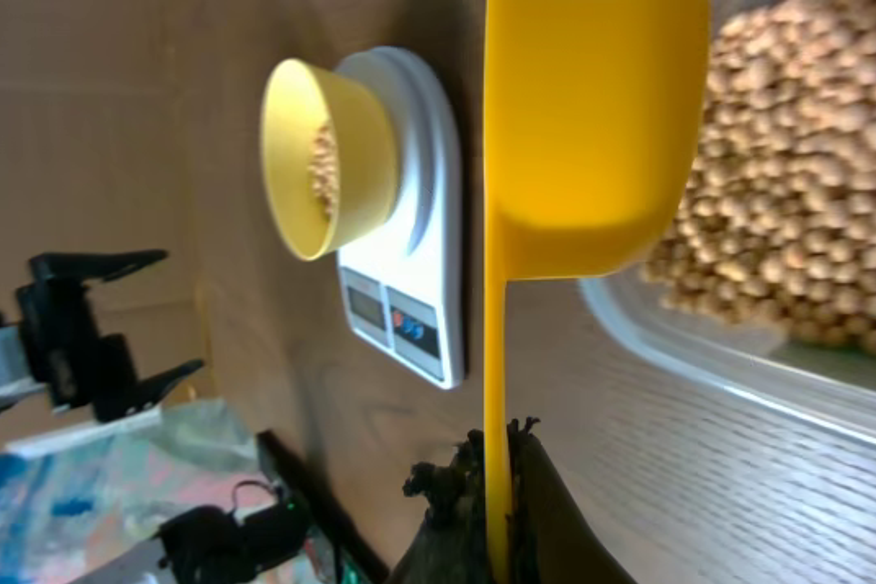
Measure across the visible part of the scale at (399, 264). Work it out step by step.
Real span ~ 21.7 cm
Edges: (396, 47), (401, 361)
Span in pixels = sqrt((401 - 396)**2 + (361 - 47)**2) = 314 px
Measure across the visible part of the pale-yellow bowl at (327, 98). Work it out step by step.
Real span ~ 9.9 cm
Edges: (330, 72), (330, 251)
Span in pixels = 251 - 72 = 179 px
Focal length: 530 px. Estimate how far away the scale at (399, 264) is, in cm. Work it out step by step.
Distance from the camera = focal length * real span / span in pixels = 530 * 21.7 / 314 = 36.6 cm
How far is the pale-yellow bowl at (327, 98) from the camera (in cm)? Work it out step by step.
Distance from the camera = focal length * real span / span in pixels = 530 * 9.9 / 179 = 29.3 cm
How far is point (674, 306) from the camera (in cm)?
16.5
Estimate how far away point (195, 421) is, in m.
1.117
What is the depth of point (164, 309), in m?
1.029
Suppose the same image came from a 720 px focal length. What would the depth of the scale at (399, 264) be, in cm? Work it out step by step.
Distance from the camera = focal length * real span / span in pixels = 720 * 21.7 / 314 = 49.8 cm
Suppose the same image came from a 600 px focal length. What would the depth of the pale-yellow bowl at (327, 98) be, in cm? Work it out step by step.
Distance from the camera = focal length * real span / span in pixels = 600 * 9.9 / 179 = 33.2 cm
